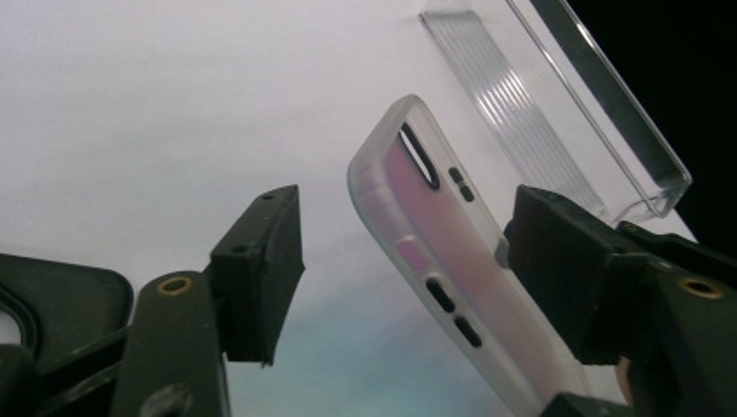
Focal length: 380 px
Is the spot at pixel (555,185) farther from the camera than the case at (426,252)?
Yes
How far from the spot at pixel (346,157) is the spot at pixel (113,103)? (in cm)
12.9
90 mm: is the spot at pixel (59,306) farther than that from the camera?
Yes
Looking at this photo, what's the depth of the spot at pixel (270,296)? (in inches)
3.1
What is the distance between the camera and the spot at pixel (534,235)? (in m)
0.098
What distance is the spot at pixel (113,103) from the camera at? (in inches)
7.4
